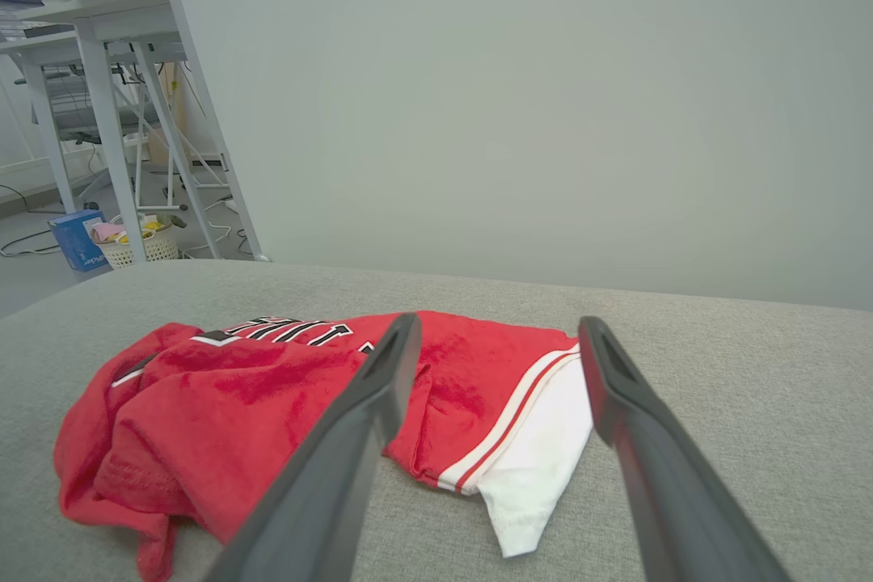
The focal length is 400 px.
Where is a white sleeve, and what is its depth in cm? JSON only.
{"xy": [523, 482], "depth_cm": 21.1}
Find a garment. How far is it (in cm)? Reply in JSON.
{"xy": [200, 406], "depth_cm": 21.8}
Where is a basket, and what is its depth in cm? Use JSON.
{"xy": [160, 245], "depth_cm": 133.6}
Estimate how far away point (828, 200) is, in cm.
50.6
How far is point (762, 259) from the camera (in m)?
0.565
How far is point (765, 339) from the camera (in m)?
0.345
